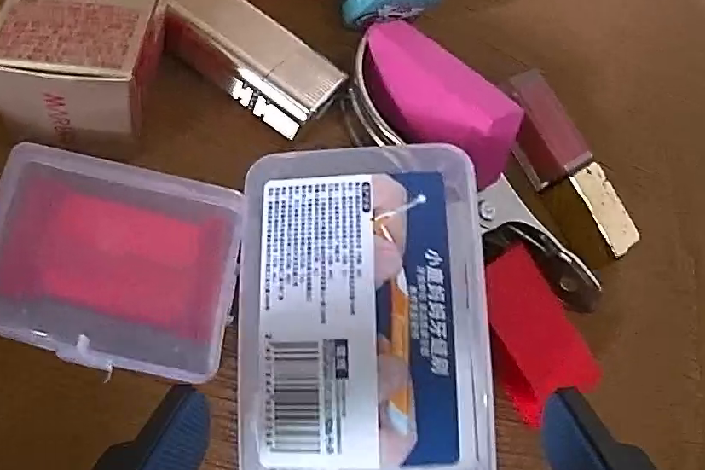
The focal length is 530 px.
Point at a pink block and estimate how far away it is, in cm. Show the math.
Pixel: (423, 89)
Edges: (367, 50), (508, 155)
Apparent size = sqrt((508 - 367)**2 + (155 - 50)**2) = 176 px
Physical size ~ 5.7 cm
Distance from the camera = focal length * physical size / apparent size = 530 * 5.7 / 176 = 17.2 cm
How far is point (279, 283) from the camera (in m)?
0.12
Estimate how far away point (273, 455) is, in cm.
10.5
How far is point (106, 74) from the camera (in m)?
0.11
